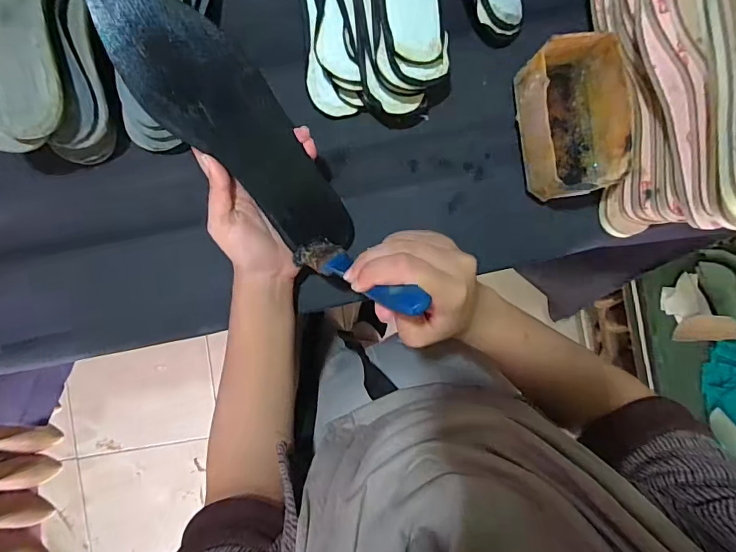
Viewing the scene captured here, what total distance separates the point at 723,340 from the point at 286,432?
0.727 meters

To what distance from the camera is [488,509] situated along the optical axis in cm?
24.1

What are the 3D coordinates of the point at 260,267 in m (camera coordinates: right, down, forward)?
(-0.088, -0.007, 0.356)

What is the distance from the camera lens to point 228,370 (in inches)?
14.96

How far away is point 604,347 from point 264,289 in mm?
870

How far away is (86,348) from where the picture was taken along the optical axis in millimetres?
633

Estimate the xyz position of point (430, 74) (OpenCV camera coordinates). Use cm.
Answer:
(5.3, -17.1, 37.4)

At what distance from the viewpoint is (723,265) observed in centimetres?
69.7

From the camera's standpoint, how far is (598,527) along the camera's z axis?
22.6 centimetres

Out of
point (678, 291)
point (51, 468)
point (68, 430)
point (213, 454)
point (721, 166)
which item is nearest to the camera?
point (721, 166)

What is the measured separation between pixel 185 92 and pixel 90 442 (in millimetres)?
1348

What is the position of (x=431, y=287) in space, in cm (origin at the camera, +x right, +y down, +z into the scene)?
(3.7, 0.7, 25.8)

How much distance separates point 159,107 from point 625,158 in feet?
1.206

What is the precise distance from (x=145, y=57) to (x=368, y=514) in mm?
322

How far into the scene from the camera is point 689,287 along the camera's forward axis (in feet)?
2.346

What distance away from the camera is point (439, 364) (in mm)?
486

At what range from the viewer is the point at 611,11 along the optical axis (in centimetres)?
38.8

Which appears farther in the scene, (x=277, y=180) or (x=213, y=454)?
(x=213, y=454)

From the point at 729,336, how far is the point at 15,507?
1.493 m

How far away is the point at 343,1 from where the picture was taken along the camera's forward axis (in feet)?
1.211

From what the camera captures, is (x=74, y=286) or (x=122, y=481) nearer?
(x=74, y=286)

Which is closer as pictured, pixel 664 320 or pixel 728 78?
pixel 728 78

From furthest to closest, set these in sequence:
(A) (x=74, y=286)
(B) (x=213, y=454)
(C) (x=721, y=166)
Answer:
(A) (x=74, y=286) > (B) (x=213, y=454) > (C) (x=721, y=166)
